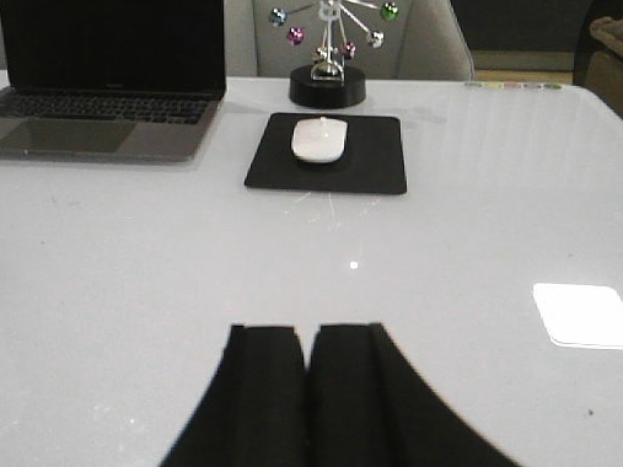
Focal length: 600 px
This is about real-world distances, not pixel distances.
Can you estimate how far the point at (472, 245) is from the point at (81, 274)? ~324 mm.
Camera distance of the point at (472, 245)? ~524 mm.
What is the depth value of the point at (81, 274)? ~479 mm.
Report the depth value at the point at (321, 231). ~539 mm.
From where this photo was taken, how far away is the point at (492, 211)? ~573 mm.
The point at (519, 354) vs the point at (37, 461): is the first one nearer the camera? No.
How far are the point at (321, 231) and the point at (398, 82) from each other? ~430 mm.
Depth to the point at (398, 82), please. ~888 mm.
